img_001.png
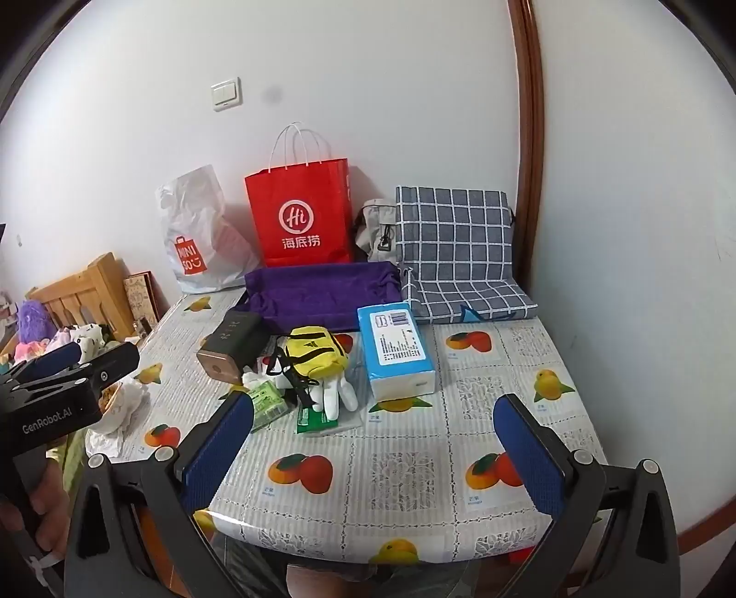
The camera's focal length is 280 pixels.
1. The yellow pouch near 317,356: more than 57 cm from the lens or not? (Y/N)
N.
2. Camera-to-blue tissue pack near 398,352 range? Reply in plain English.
The blue tissue pack near 398,352 sits about 39 cm away.
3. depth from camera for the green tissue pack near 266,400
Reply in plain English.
The green tissue pack near 266,400 sits about 36 cm away.
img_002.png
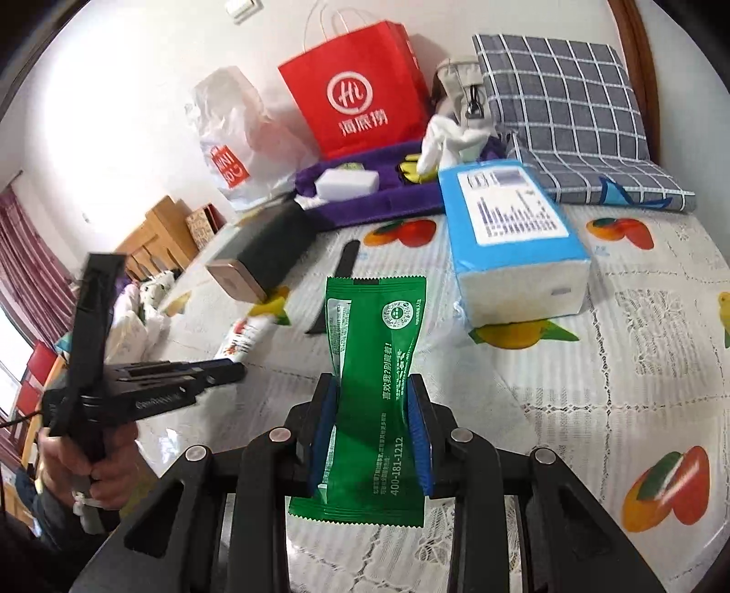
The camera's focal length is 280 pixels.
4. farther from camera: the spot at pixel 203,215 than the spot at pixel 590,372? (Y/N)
Y.
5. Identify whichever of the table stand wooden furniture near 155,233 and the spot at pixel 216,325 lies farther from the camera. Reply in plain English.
The table stand wooden furniture near 155,233 sits farther back.
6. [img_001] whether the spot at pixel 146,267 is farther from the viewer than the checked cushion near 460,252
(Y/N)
Y.
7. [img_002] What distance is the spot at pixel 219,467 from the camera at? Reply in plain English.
Roughly 6 cm.
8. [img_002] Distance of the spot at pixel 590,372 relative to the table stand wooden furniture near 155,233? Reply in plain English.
roughly 129 cm
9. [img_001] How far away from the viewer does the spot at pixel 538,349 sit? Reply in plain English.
It's roughly 45 cm from the lens.
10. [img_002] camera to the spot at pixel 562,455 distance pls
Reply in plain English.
11 cm.
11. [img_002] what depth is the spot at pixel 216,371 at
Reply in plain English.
19 cm from the camera.
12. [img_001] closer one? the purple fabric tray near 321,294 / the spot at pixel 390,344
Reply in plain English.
The nearer one is the spot at pixel 390,344.
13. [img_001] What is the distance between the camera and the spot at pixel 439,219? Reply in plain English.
It's about 58 cm away.
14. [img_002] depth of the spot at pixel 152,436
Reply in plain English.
I'd say 22 cm.
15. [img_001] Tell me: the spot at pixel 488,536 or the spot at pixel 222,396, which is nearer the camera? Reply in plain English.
The spot at pixel 488,536 is the nearer one.
